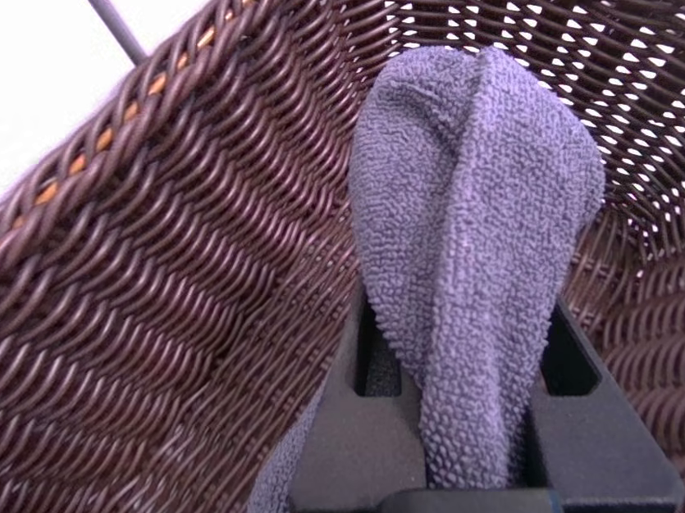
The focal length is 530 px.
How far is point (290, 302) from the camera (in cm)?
21.6
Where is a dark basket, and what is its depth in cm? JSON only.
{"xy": [108, 338], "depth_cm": 16.2}
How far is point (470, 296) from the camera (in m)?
0.08
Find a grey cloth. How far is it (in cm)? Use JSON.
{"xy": [477, 170], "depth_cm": 8.3}
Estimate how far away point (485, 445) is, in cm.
7.4
